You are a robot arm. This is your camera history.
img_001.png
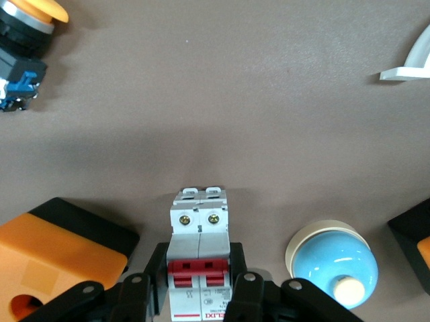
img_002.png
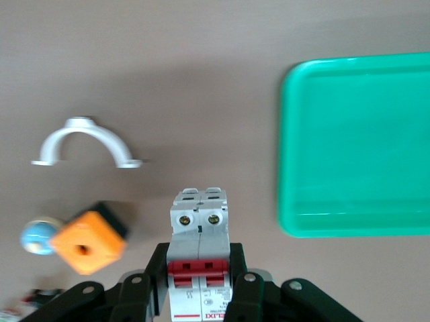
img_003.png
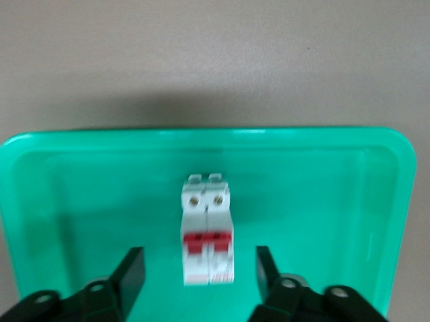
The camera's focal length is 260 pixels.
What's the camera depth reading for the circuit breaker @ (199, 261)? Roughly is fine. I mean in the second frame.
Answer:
Looks like 14 cm.
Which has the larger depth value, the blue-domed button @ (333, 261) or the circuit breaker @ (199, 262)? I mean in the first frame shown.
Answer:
I think the blue-domed button.
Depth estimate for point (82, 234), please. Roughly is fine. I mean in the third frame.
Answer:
Somewhere near 24 cm.
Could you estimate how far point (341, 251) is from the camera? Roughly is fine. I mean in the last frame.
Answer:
It's roughly 26 cm from the lens.
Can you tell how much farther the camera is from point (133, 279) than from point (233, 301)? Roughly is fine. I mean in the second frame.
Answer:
That's about 2 cm.
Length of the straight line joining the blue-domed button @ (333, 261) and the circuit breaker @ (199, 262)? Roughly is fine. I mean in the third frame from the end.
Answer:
approx 10 cm
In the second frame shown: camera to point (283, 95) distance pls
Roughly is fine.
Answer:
34 cm from the camera.
